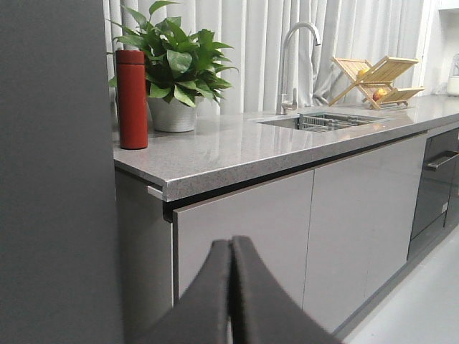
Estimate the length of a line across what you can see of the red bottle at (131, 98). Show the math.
Real size ≈ 6.9 cm
Edge pixels: (117, 100), (145, 98)
Apparent size = √((145 − 117)² + (100 − 98)²) = 28 px
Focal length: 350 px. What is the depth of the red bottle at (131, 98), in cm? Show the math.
Distance = focal length × real size ÷ apparent size = 350 × 6.9 ÷ 28 = 86.2 cm
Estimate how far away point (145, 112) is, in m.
0.937
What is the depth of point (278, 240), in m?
0.976
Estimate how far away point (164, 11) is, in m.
1.334
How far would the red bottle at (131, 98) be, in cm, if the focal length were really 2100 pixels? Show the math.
Distance = focal length × real size ÷ apparent size = 2100 × 6.9 ÷ 28 = 517.5 cm
